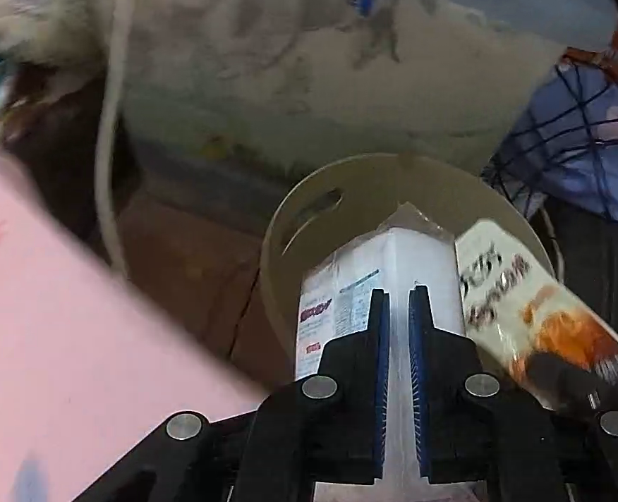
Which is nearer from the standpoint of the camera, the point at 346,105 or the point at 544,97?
the point at 346,105

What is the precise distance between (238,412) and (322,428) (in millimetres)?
127

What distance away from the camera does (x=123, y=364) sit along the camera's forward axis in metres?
0.204

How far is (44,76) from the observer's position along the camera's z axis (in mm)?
418

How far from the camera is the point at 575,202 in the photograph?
0.529 meters

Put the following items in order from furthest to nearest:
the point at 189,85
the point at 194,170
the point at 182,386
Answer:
the point at 194,170 → the point at 189,85 → the point at 182,386

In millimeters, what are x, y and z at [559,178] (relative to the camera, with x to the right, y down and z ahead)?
(344, -97, 520)

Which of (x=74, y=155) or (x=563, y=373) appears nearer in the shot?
(x=563, y=373)

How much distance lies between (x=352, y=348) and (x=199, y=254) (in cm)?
42.2

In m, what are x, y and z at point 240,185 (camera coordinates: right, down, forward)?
(-0.075, -0.069, 0.461)

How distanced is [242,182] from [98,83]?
8.54 inches

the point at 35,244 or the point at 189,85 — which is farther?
the point at 189,85

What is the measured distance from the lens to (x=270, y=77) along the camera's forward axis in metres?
0.319

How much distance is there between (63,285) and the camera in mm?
228

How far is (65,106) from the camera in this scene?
0.402 meters

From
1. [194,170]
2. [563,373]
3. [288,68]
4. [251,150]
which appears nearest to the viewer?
[563,373]

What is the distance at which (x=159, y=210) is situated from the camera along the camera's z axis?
52.1cm

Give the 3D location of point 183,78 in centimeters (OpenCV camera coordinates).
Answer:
(-11.5, -14.5, 34.8)

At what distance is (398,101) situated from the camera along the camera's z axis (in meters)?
0.307

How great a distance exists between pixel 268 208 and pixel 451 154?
0.217 meters

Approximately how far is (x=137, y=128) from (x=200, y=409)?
1.134 feet

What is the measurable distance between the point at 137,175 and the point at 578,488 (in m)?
0.576

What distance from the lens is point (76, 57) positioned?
39.3 centimetres
